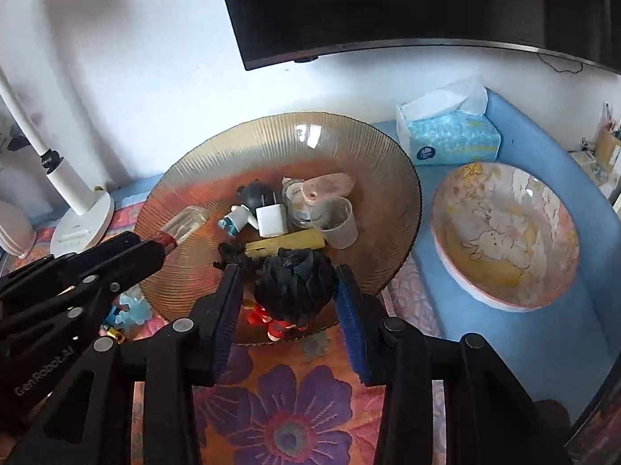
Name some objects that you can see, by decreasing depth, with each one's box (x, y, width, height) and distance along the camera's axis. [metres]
blue tissue pack: [397, 106, 104, 59]; 0.288 m
clear plastic cup: [310, 197, 48, 52]; 0.258 m
large amber glass bowl: [135, 112, 286, 232]; 0.251 m
yellow wooden block: [245, 228, 80, 29]; 0.250 m
clear plastic tube: [151, 206, 59, 49]; 0.161 m

